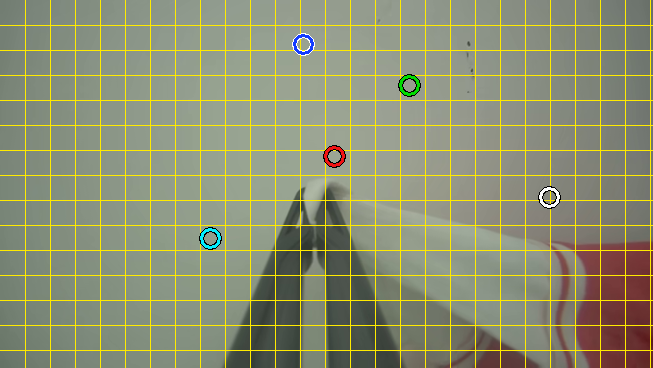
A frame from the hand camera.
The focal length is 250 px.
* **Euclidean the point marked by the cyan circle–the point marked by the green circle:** 24.6 cm
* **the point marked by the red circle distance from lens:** 24.5 cm
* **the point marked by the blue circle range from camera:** 24.5 cm
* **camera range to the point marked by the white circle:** 25.4 cm
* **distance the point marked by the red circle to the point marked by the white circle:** 23.0 cm
